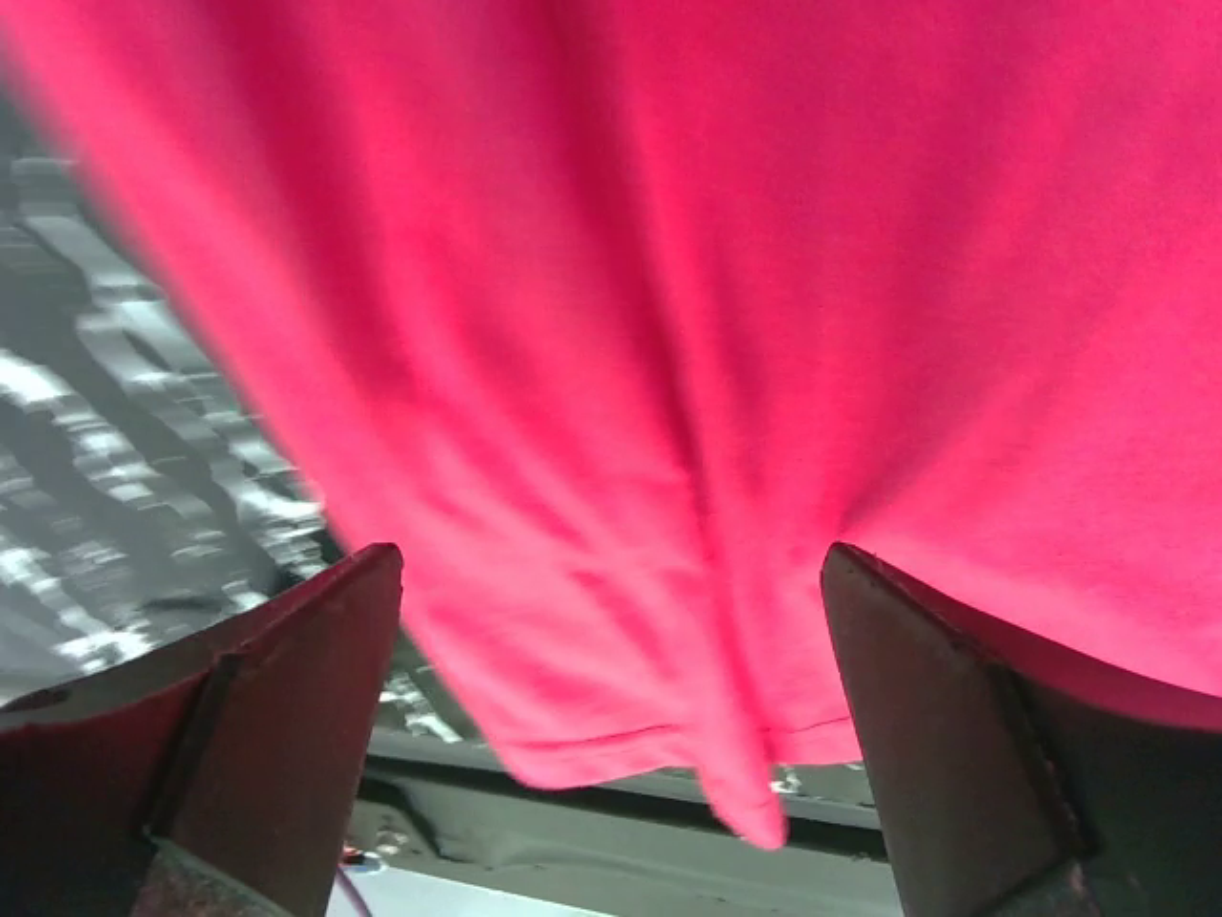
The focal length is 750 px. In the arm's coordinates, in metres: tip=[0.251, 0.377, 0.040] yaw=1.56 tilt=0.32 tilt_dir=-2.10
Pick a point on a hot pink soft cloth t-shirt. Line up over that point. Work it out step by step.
Hot pink soft cloth t-shirt: at (621, 304)
Going straight down, the gripper lands at: (639, 486)
Offset right in the picture ≈ -0.004 m
Offset up in the picture ≈ 0.043 m
Picture right, in the arm's axes = (cos(yaw), sin(yaw)) = (cos(1.56), sin(1.56)) = (0.011, 1.000)
Picture up, in the arm's axes = (-sin(yaw), cos(yaw)) = (-1.000, 0.011)
Move = offset right × picture right + offset up × picture up = -0.004 × (0.011, 1.000) + 0.043 × (-1.000, 0.011) = (-0.043, -0.004) m
Target = tip + move = (0.251, 0.377) + (-0.043, -0.004) = (0.208, 0.373) m
Length of the move = √((-0.043)² + (-0.004)²) = 0.043 m
Already lined up (within 0.02 m)? 0.043 ≥ 0.02, so no
